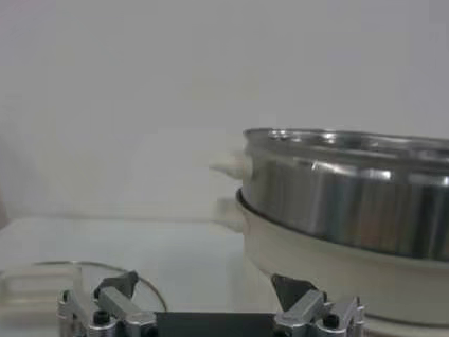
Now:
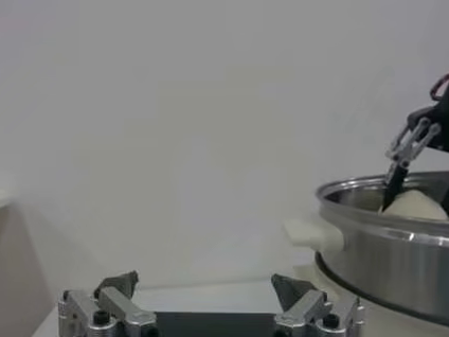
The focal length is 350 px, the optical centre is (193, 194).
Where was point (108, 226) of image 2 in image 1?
[69, 155]
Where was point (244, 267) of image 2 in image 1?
[196, 211]
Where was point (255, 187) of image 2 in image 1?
[217, 135]
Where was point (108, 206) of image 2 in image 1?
[71, 135]
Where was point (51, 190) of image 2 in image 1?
[14, 111]
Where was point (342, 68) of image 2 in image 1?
[316, 28]
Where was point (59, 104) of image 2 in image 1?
[29, 23]
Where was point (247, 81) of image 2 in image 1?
[221, 27]
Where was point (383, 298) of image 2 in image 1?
[285, 220]
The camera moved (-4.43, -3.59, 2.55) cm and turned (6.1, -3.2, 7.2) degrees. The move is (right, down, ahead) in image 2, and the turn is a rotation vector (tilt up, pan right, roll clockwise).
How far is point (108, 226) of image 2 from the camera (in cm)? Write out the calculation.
In image 1: (69, 155)
Lens distortion: small
Corrected for the turn = (69, 155) rotated by (-6.1, 3.2, -7.2) degrees = (90, 207)
Shift in y = 207 - 226 = -19 px
Pixels from centre = 207 - 194 = 13 px
Depth = (focal length * move down - pixels from centre * move ahead) / shift = (350 * (-3.59) - 13 * 2.55) / (-19) = (-1256.5 - 33.15) / (-19) = -1289.65 / (-19) = 67.9 cm
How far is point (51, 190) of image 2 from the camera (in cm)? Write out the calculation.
In image 1: (14, 111)
Lens distortion: small
Corrected for the turn = (14, 111) rotated by (-6.1, 3.2, -7.2) degrees = (34, 172)
Shift in y = 172 - 190 = -18 px
Pixels from centre = 172 - 194 = -22 px
Depth = (focal length * move down - pixels from centre * move ahead) / shift = (350 * (-3.59) - (-22) * 2.55) / (-18) = (-1256.5 - (-56.1)) / (-18) = -1200.4 / (-18) = 66.7 cm
